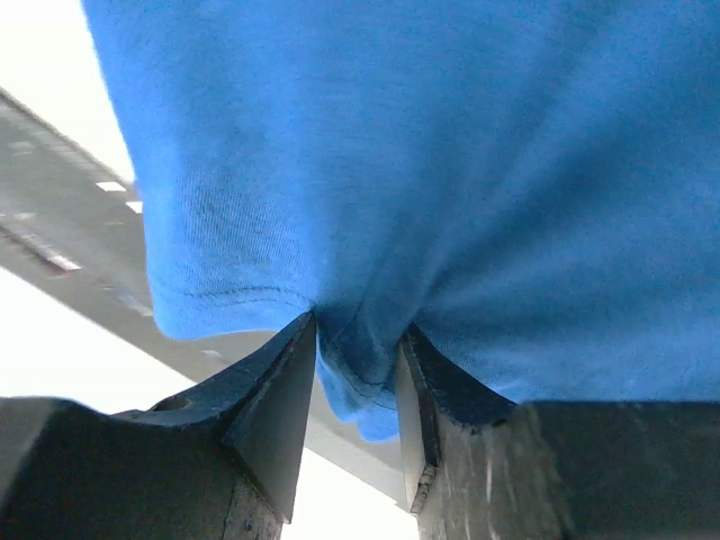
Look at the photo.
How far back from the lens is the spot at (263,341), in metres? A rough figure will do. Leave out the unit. 0.19
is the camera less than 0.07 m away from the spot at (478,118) Nope
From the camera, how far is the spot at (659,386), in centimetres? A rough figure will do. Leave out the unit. 13
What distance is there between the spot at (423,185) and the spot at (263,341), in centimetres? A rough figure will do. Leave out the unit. 12
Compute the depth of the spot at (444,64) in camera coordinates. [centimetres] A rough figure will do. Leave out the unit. 8
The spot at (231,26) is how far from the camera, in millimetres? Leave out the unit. 88
